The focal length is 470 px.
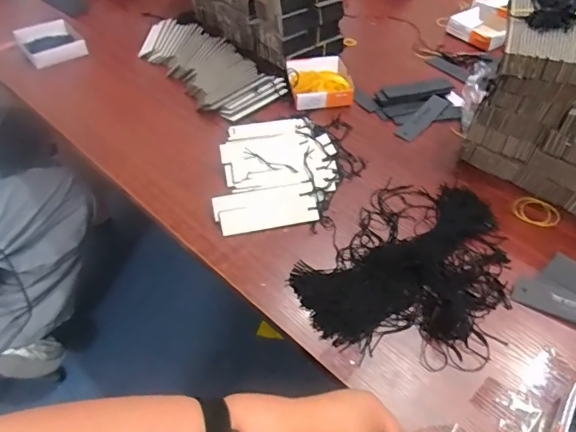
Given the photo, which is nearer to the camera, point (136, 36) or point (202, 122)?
point (202, 122)

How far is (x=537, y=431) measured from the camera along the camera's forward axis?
1.452 feet

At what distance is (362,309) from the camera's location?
1.690 feet

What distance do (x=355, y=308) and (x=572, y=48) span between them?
15.13 inches

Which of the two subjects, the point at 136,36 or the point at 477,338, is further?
the point at 136,36

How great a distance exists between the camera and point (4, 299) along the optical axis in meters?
0.95

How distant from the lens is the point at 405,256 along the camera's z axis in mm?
538

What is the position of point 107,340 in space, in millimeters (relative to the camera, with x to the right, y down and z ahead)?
(-488, 337, 1262)

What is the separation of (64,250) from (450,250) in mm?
803

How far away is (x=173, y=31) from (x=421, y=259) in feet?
2.24

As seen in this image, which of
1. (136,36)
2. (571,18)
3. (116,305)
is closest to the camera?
(571,18)

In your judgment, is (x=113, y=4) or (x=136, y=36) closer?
(x=136, y=36)

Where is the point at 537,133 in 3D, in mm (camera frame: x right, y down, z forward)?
(333, -110, 623)

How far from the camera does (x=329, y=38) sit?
2.895ft

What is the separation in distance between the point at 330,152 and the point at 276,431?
41.6cm

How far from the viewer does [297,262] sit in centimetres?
56.9

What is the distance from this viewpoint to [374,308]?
51.4cm

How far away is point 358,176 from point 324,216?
100 mm

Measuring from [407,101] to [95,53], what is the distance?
609 mm

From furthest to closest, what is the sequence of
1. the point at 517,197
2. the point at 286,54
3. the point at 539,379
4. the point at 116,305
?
1. the point at 116,305
2. the point at 286,54
3. the point at 517,197
4. the point at 539,379

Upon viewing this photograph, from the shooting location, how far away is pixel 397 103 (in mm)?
799

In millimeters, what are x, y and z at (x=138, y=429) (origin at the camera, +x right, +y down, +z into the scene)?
(-107, 154, 337)

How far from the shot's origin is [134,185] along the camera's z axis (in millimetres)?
664
